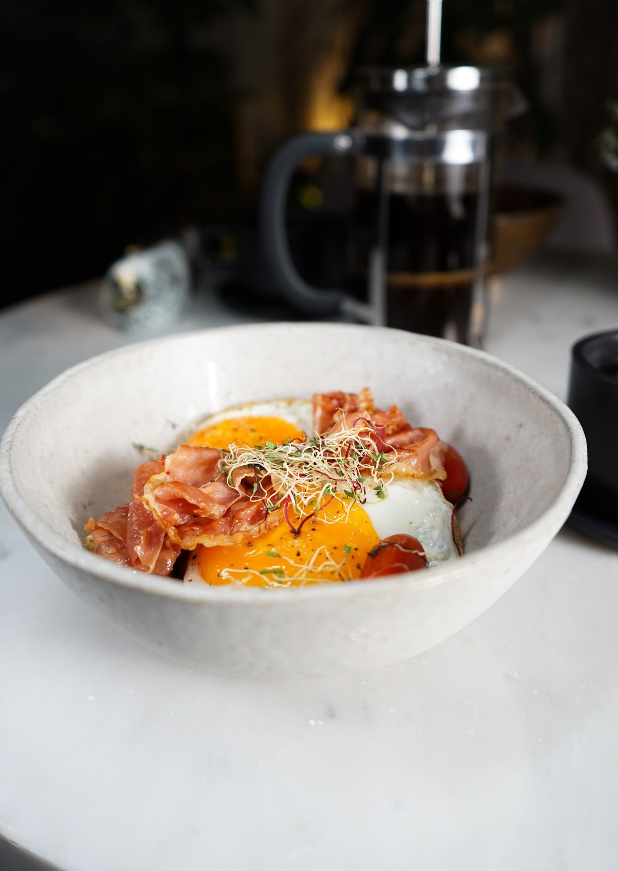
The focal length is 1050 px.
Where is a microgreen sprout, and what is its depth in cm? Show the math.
Position in the image: (313, 471)
Opposite edges: (227, 478), (395, 461)
Size in pixels = sqrt((395 - 227)^2 + (478 - 461)^2) = 169 px
Actual size: about 6.6 cm
Distance = focal length * actual size / size in pixels = 1050 * 6.6 / 169 = 41.0 cm
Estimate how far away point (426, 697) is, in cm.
37.0
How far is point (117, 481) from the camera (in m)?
0.438
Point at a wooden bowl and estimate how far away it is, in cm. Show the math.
Position in the image: (521, 224)
Opposite edges: (495, 274), (539, 189)
Size in pixels = sqrt((539 - 495)^2 + (274 - 189)^2) = 96 px
Actual size: about 6.3 cm
Distance = focal length * actual size / size in pixels = 1050 * 6.3 / 96 = 68.9 cm
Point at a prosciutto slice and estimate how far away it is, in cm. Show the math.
Position in the image: (204, 501)
Opposite edges: (146, 482), (274, 523)
Size in pixels = sqrt((274 - 146)^2 + (523 - 482)^2) = 134 px
Actual size: about 5.1 cm
Distance = focal length * actual size / size in pixels = 1050 * 5.1 / 134 = 40.0 cm
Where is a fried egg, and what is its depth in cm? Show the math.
Position in the image: (328, 527)
Opposite edges: (187, 443), (454, 542)
Size in pixels = sqrt((454 - 187)^2 + (542 - 443)^2) = 285 px
Actual size: about 10.9 cm
Distance = focal length * actual size / size in pixels = 1050 * 10.9 / 285 = 40.2 cm
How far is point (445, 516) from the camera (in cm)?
41.2
